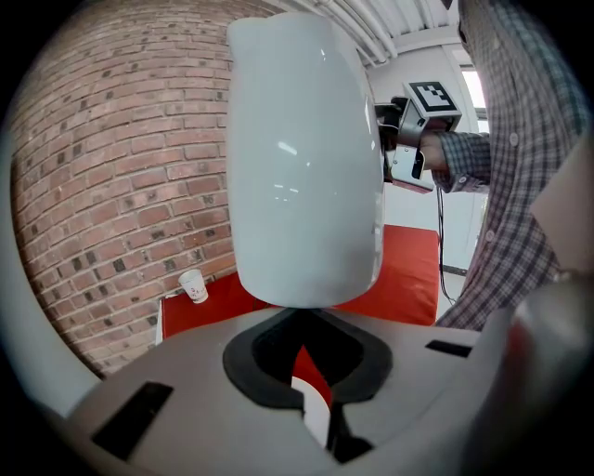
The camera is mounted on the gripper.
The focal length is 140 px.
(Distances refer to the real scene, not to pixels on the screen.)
Q: how far away is pixel 328,259 from pixel 207,151
No need to be exact. Spell it out.
A: five hundred forty-nine millimetres
Q: How far does the camera sit from pixel 344,122? No need to be exact. Spell it out.
A: sixty-three millimetres
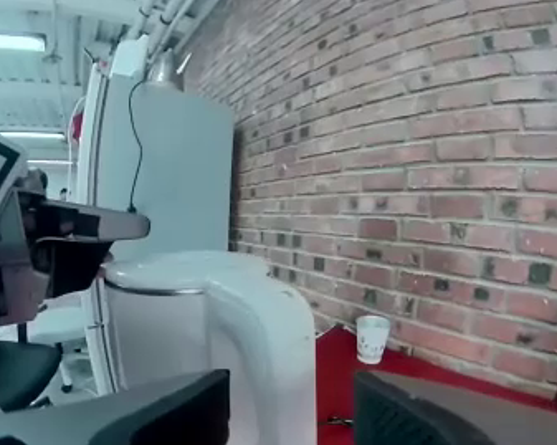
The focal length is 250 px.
Q: how far away is pixel 299,341 from pixel 240,306
No need to be exact. Spell it out.
A: thirty-five millimetres
Q: How far does the camera sit from pixel 437,83? No need to be exact. Spell it out.
A: four hundred seventy-two millimetres
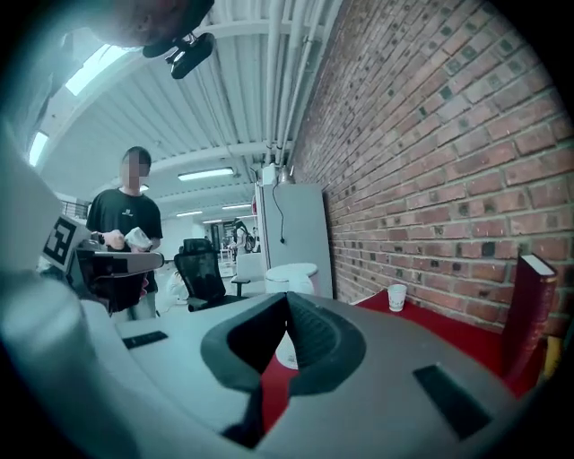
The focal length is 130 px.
Q: how far away is pixel 201,232 from pixel 316,166
No need to be exact. Spell it out.
A: three thousand four hundred fifty-three millimetres
Q: How far does the camera sit from pixel 167,243? No need to be exact. Spell it out.
A: three thousand ninety-five millimetres
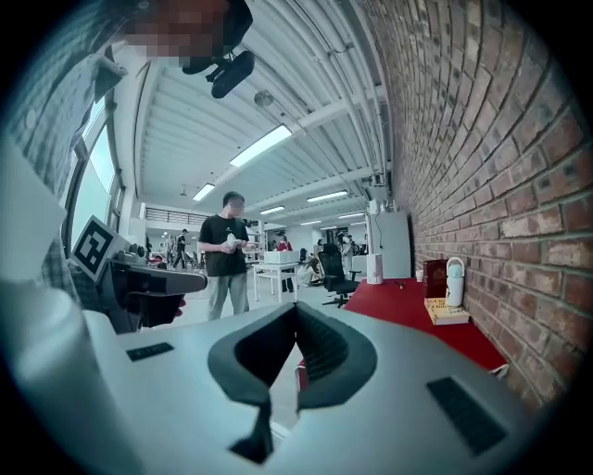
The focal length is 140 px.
Q: how far away is pixel 399,295 from pixel 250,121
No need to be exact. Spell it out.
A: two thousand six hundred ten millimetres
Q: How far does the camera sit from pixel 223,169? No need to be exact. Spell it out.
A: two thousand seven hundred sixty-five millimetres
